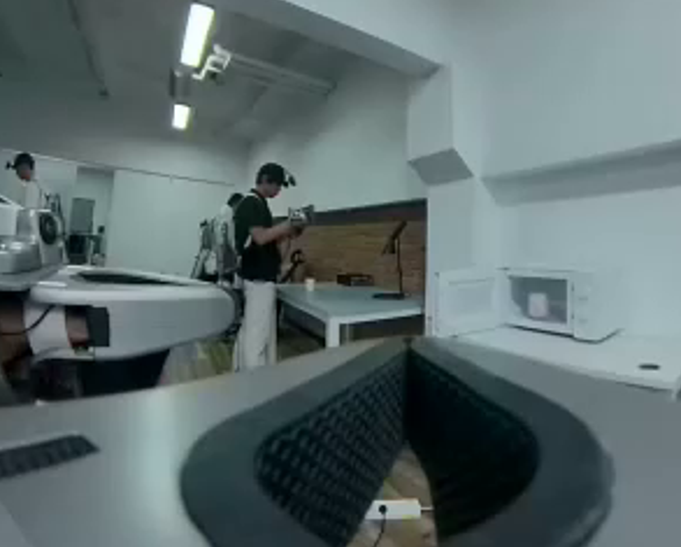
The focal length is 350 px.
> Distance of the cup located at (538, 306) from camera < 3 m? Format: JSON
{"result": true}
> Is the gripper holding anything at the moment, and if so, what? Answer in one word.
Nothing
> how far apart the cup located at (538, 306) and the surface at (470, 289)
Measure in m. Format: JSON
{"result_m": 0.30}
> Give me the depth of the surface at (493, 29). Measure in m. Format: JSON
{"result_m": 1.52}
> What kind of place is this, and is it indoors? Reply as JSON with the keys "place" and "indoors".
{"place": "workshop or lab room", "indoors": true}
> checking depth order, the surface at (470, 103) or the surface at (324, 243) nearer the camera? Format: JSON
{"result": "surface at (470, 103)"}
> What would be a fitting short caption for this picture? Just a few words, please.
People working in a robotics workspace
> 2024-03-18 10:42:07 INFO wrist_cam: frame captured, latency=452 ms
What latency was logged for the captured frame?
The logged latency was 452 ms.
